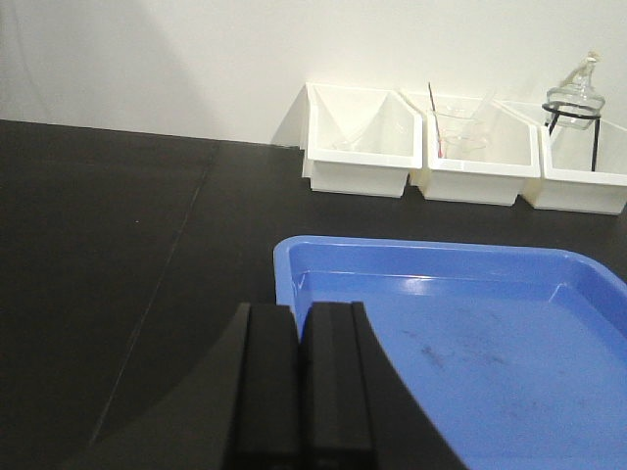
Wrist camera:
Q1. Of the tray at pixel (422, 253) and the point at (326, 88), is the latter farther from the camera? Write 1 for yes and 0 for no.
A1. 1

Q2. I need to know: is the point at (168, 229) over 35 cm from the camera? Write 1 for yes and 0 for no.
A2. 1

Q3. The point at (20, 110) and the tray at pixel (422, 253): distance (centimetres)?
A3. 71.5

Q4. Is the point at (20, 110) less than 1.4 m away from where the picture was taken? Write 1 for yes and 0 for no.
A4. 1

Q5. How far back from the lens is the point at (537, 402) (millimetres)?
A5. 360

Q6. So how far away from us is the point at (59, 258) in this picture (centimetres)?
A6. 47.0

